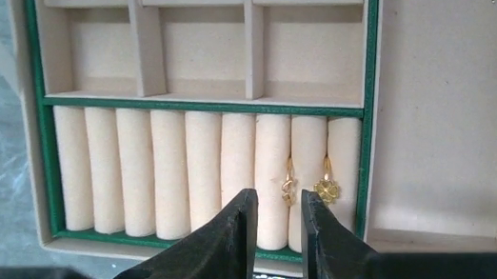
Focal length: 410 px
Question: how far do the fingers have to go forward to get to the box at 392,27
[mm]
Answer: 69 millimetres

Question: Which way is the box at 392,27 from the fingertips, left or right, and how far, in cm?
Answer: 4.6 centimetres right

